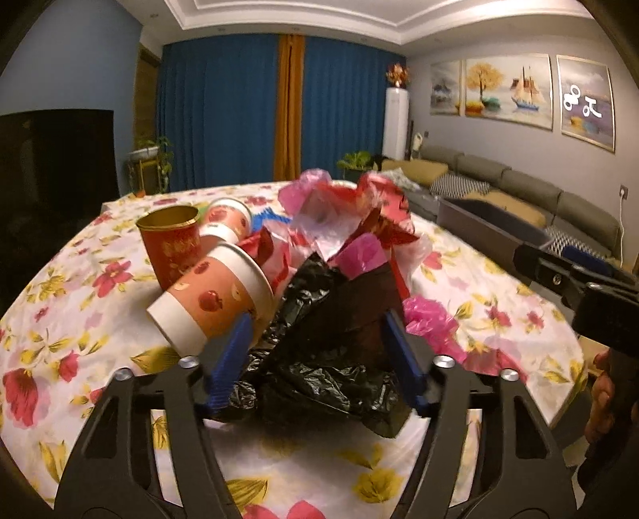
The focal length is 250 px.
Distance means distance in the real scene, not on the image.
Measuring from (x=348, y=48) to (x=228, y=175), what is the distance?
8.521 ft

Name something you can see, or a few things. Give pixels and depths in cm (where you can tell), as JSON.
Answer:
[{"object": "black bag", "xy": [332, 339], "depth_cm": 13.2}, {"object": "tipped paper cup", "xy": [216, 298], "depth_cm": 16.0}, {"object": "floral table", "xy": [80, 311]}]

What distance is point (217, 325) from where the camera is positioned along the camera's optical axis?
156 mm

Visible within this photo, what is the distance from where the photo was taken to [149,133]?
90.00 inches

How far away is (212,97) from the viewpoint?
8.207 ft

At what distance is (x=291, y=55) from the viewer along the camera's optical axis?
8.198 ft

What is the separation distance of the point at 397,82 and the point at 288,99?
1.616 metres

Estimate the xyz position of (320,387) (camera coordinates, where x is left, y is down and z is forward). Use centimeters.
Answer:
(-0.2, 6.6, 10.7)

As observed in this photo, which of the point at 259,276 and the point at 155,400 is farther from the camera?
the point at 259,276

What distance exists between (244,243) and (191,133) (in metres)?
3.307

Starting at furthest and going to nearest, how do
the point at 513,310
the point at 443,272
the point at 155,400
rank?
the point at 443,272, the point at 513,310, the point at 155,400

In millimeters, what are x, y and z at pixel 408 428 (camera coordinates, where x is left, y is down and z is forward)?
(-61, 115, 122)

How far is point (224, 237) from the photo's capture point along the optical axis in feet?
0.831

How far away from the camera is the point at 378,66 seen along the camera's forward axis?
9.193 feet

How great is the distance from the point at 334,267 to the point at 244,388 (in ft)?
0.342

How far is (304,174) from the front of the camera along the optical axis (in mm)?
409

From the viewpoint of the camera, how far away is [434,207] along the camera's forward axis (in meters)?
1.917

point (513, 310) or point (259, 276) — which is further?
point (513, 310)
